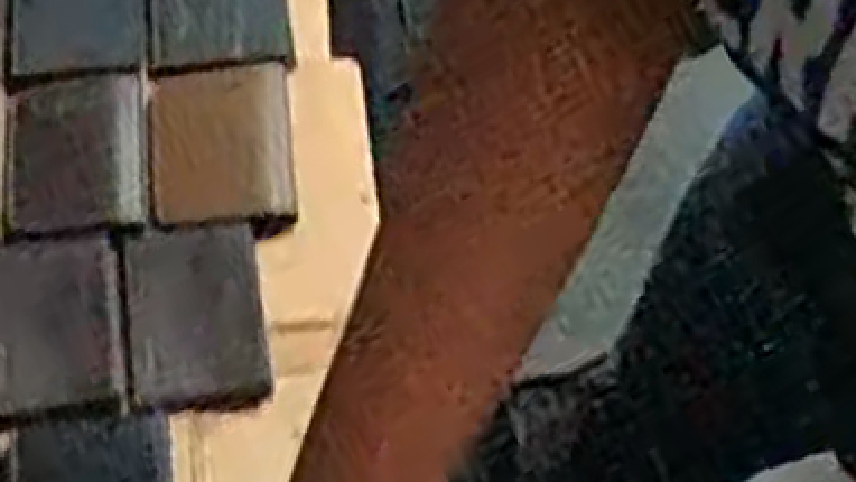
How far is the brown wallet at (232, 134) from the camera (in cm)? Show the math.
Edge pixels: (223, 69), (223, 220)
Real size ~ 9.9 cm
Size in pixels = 220 - 69 = 151 px
Focal length ~ 1460 px
Distance from the camera = focal length * real size / size in pixels = 1460 * 9.9 / 151 = 95.7 cm
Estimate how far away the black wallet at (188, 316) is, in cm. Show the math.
Edge pixels: (198, 228), (198, 408)
Real size ~ 11.0 cm
Size in pixels = 408 - 228 = 180 px
Distance from the camera = focal length * real size / size in pixels = 1460 * 11.0 / 180 = 89.2 cm
